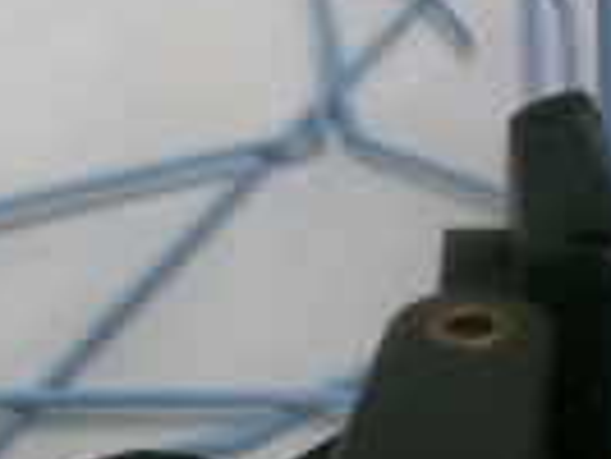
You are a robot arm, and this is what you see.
Q1. Is pixel (71, 401) nearer the camera than pixel (250, 121) is? Reply YES or NO.
A1. YES

Q2. How far off is pixel (503, 2) from whoever took this picture? [mm] Roughly is fine. Leave out the unit.
A2. 407

Q3. Would you say pixel (11, 208) sits under 720 mm away from the camera? Reply YES or NO.
A3. YES

Q4. Which is closer: pixel (516, 2), pixel (57, 94)?
A4. pixel (57, 94)

Q5. Depth estimate for pixel (34, 245), please. [mm] Roughly is fine. Leave out the unit.
A5. 302

